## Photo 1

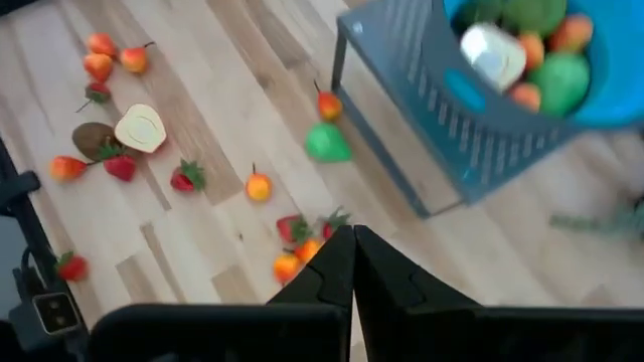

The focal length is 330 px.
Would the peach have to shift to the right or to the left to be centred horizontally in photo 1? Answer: Left.
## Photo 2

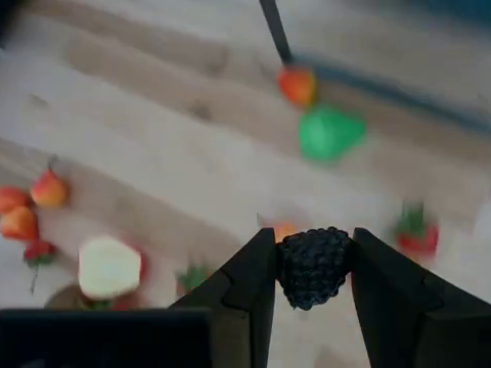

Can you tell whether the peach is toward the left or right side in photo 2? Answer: Left.
